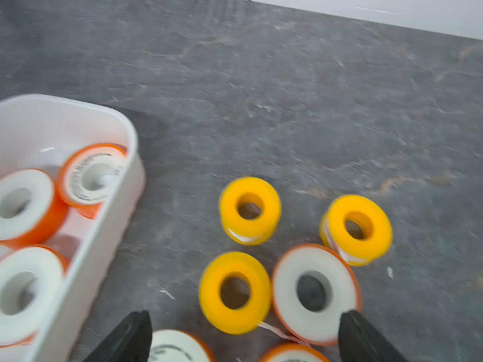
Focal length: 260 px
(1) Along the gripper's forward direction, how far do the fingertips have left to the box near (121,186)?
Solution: I'd say 5.0 in.
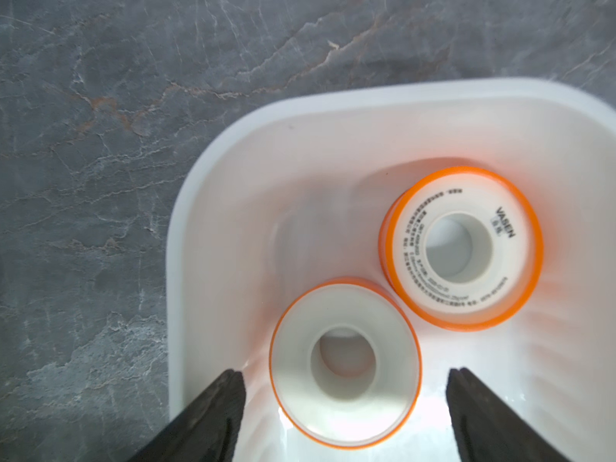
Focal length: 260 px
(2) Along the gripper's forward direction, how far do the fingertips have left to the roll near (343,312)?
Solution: I'd say 1.1 in.
